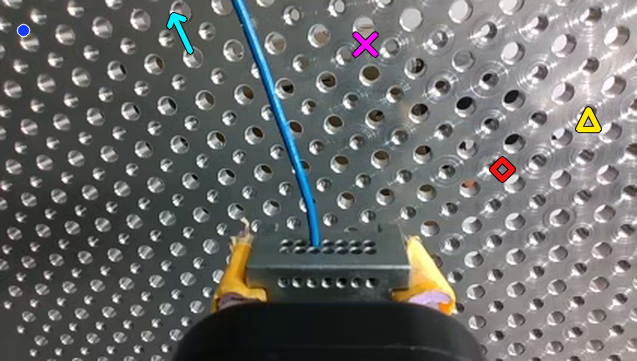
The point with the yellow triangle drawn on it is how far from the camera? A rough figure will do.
199 mm
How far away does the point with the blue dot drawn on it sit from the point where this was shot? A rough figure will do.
218 mm
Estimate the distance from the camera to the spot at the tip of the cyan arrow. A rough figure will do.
205 mm
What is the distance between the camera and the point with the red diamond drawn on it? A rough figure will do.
213 mm
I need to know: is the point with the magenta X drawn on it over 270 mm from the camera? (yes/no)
No
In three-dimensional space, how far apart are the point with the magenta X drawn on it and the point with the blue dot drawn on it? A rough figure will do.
165 mm
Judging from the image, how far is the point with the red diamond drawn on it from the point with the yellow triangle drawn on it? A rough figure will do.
41 mm
